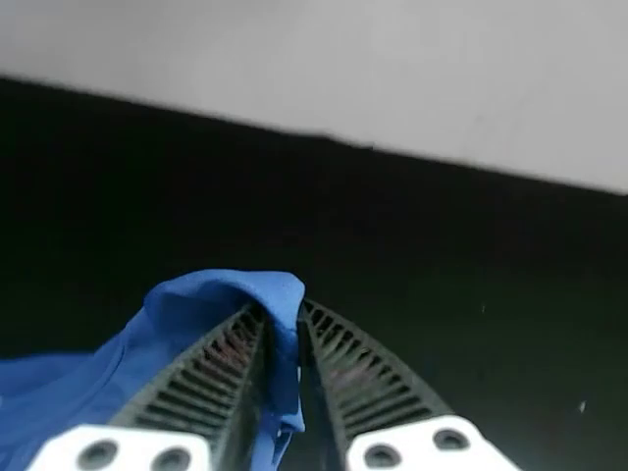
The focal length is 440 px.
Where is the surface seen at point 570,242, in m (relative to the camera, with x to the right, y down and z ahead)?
(0.254, 0.014, 0.435)

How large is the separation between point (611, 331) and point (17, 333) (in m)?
0.484

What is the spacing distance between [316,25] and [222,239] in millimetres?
196

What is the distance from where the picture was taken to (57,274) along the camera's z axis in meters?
0.334

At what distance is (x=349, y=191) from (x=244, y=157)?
102mm

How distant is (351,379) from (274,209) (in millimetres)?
301

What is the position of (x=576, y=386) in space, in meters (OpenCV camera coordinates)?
(0.223, 0.132, 0.372)

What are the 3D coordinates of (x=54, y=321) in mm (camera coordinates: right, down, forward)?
(-182, 66, 320)

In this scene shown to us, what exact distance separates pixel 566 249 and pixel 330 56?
11.35 inches

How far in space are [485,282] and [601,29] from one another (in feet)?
0.768

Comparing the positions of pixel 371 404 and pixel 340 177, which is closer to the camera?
pixel 371 404

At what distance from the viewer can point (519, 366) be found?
371mm

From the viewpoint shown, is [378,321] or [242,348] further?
[378,321]

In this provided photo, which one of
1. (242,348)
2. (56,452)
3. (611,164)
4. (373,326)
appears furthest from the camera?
(611,164)

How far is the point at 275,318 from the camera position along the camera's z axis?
0.121 metres

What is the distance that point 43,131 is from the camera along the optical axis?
15.06 inches

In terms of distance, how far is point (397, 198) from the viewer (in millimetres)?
420

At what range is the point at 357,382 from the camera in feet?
0.313

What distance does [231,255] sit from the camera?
1.196 ft

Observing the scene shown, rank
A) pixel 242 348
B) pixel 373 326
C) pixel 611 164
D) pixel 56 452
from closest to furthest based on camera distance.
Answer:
pixel 56 452 → pixel 242 348 → pixel 373 326 → pixel 611 164

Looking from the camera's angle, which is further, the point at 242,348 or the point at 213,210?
the point at 213,210

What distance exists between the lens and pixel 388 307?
37.1 centimetres

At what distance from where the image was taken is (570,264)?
1.389 ft
